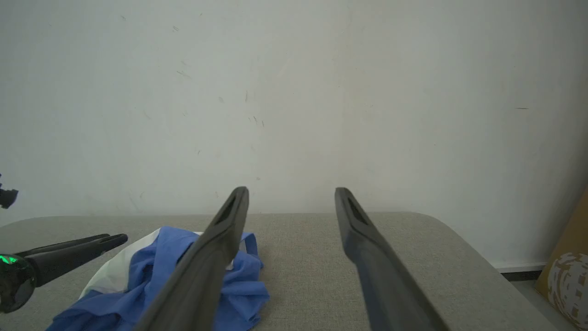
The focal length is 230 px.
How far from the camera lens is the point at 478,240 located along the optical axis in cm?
66.9

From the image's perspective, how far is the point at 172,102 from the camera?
21.96 inches

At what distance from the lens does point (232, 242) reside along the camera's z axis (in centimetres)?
8.4

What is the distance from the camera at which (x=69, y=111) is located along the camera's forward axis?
0.578 m

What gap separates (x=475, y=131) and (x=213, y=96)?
2.139 feet

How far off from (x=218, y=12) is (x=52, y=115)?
1.747 ft

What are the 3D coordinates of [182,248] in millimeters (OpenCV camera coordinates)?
(-117, 89, 241)

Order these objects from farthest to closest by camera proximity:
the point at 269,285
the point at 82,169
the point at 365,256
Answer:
the point at 82,169
the point at 269,285
the point at 365,256

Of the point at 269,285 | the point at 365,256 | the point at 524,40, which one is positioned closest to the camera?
the point at 365,256

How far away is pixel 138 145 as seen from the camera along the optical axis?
60.4cm

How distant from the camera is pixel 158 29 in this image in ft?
1.642

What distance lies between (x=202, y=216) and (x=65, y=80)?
0.497 m

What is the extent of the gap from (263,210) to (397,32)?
0.549m

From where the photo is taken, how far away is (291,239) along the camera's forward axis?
0.422 m

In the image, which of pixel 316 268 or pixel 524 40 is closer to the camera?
pixel 316 268

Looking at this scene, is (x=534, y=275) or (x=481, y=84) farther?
(x=534, y=275)

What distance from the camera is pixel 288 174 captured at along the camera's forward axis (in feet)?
2.017

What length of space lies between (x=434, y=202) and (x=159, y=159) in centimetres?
77.2

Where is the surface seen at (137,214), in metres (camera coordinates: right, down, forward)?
(-0.470, 0.152, 0.685)

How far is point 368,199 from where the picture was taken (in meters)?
0.631

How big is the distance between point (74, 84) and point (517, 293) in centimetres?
100.2

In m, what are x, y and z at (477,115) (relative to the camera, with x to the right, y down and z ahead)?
(0.453, -0.121, 0.536)
